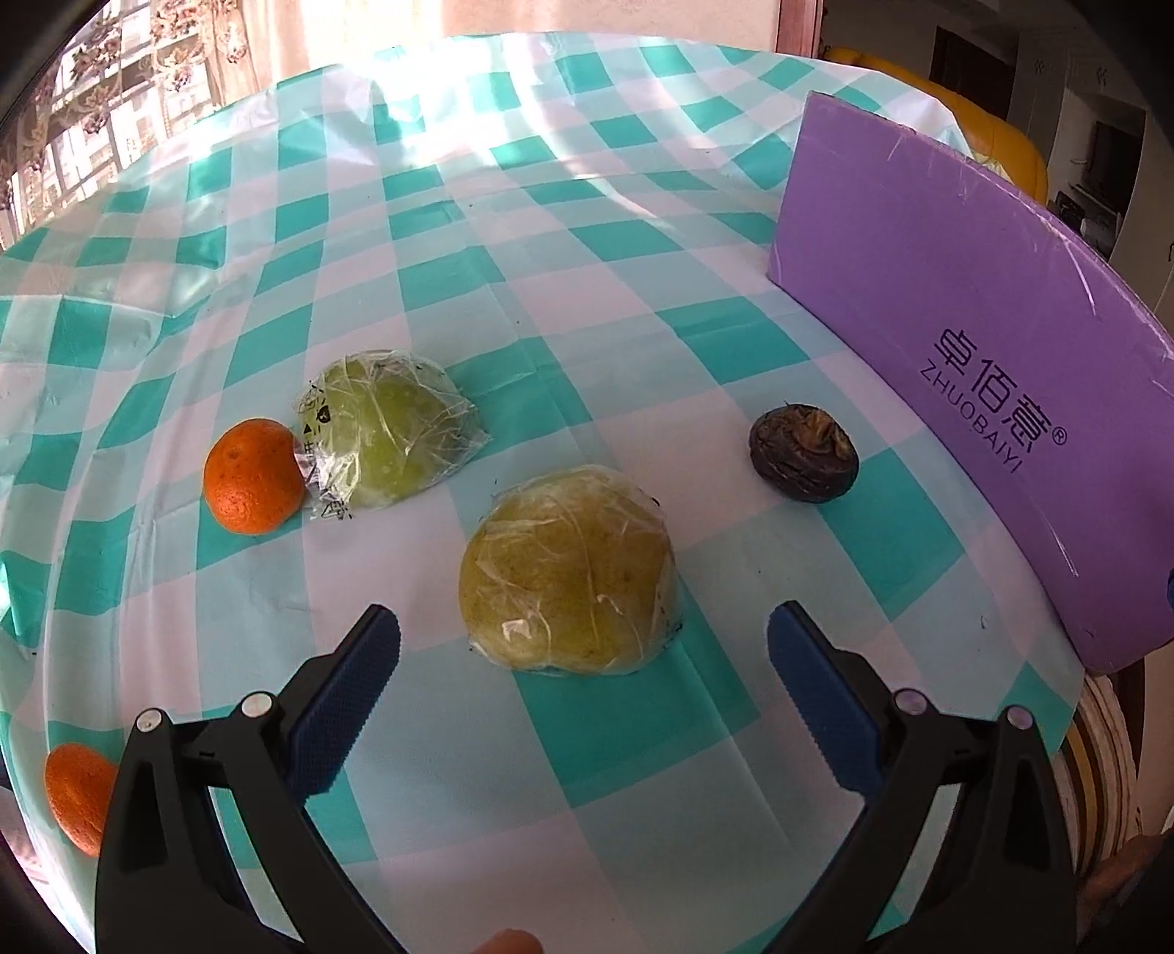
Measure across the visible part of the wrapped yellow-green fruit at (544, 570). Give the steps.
Actual span ≈ 5.7 cm
Opposite edges: (459, 570), (676, 570)
Span in the image = 676 − 459 = 217 px
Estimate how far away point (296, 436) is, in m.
0.125
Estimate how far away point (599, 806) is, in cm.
9.4
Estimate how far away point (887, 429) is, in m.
0.168
